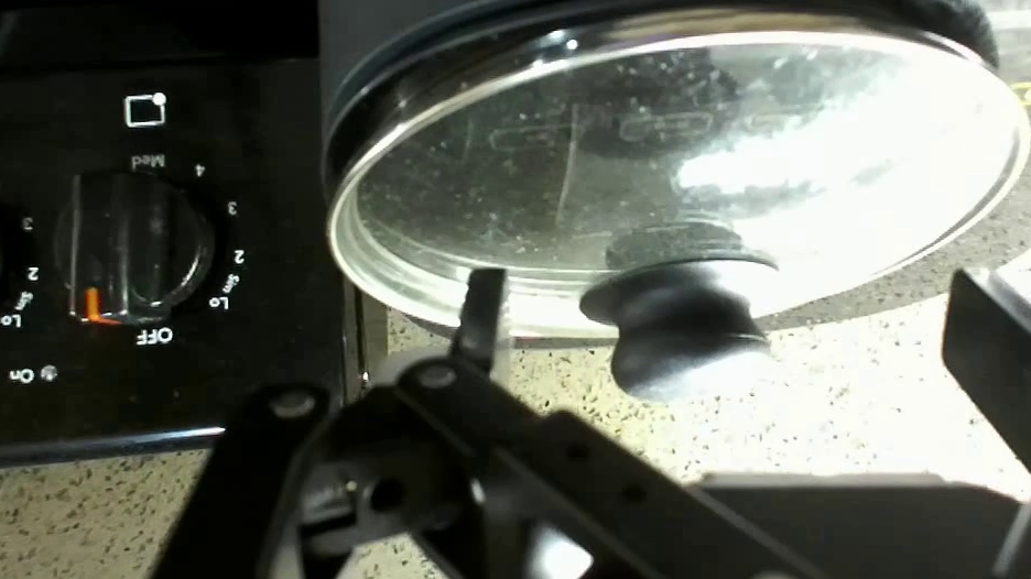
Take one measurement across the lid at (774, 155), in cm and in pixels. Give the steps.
True size ≈ 16.9 cm
Edges: (332, 214), (1027, 122)
Size in pixels = √((1027 − 332)² + (214 − 122)²) = 701 px
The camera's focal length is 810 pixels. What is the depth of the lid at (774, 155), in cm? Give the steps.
Distance from the camera = focal length × true size / size in pixels = 810 × 16.9 / 701 = 19.5 cm
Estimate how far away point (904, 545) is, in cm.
8.6
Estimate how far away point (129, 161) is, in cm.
29.8
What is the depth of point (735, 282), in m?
0.22
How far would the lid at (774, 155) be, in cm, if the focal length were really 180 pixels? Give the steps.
Distance from the camera = focal length × true size / size in pixels = 180 × 16.9 / 701 = 4.3 cm
